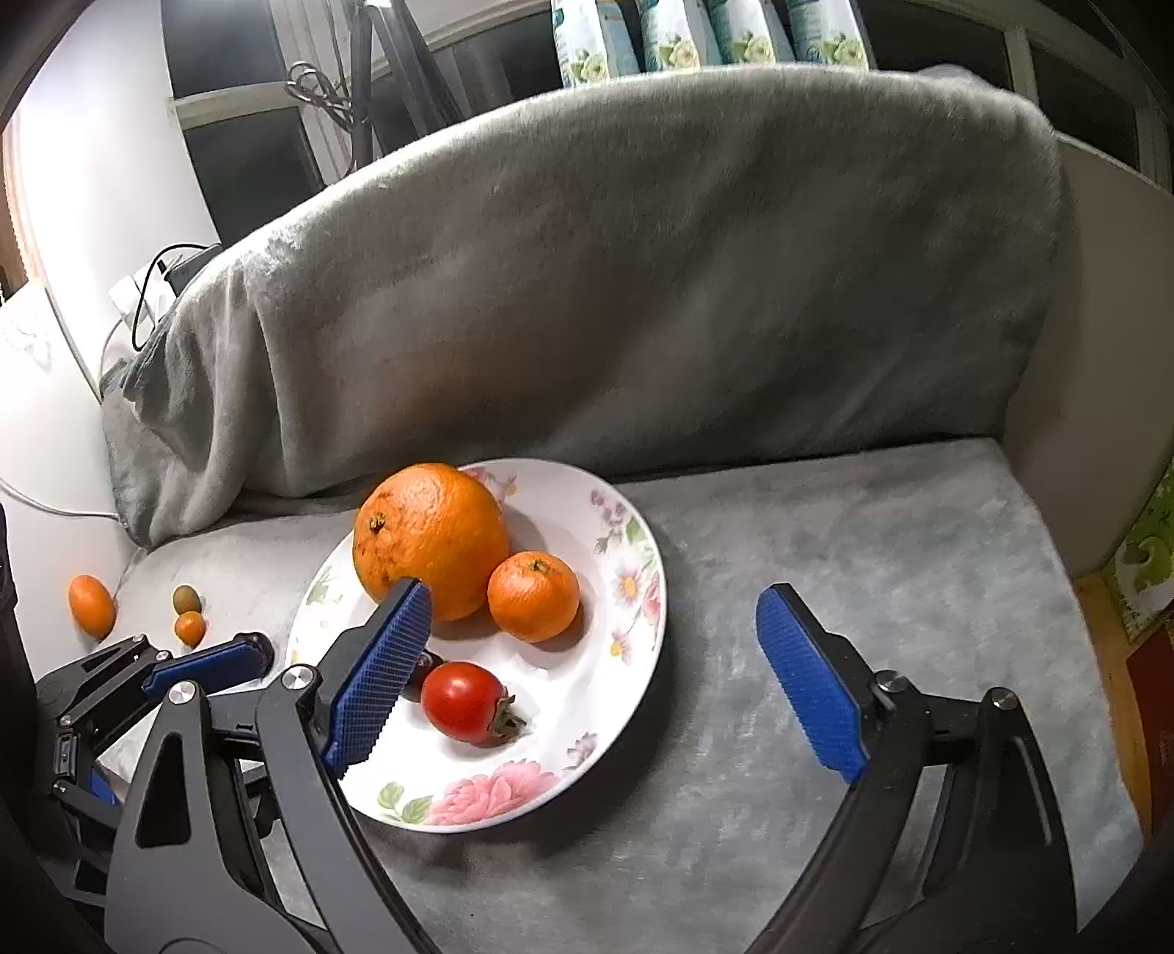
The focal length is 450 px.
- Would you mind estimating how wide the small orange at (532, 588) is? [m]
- The small orange at (532, 588): about 0.036m.
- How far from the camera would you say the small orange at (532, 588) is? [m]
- That's 0.167m.
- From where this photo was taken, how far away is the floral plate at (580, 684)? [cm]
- Looks like 15.2cm.
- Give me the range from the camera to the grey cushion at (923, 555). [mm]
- 158mm.
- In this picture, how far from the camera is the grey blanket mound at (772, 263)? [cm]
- It's about 16.1cm away.
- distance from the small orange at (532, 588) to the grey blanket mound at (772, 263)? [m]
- Approximately 0.161m.
